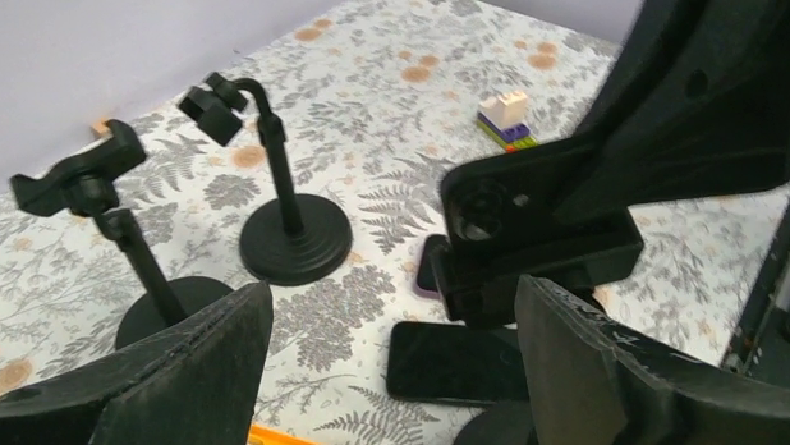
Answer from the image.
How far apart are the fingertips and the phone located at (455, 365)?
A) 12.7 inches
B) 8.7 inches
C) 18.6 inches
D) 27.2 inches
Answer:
A
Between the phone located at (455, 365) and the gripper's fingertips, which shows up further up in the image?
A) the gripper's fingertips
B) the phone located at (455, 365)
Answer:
A
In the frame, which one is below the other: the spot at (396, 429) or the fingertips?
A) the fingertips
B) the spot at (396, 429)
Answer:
B
